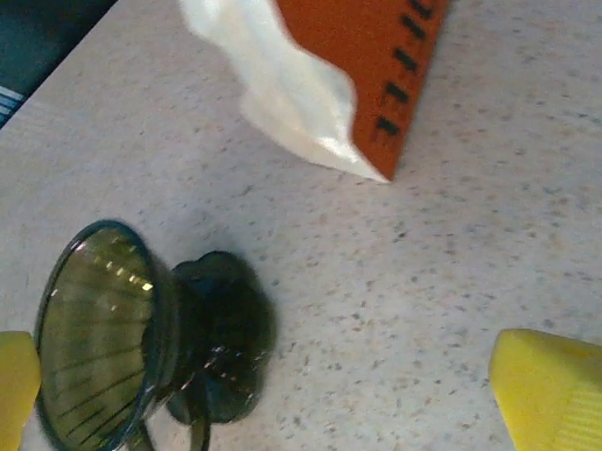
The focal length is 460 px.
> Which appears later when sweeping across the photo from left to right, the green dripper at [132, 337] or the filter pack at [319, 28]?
The filter pack
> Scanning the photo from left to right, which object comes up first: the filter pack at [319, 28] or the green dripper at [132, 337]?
The green dripper
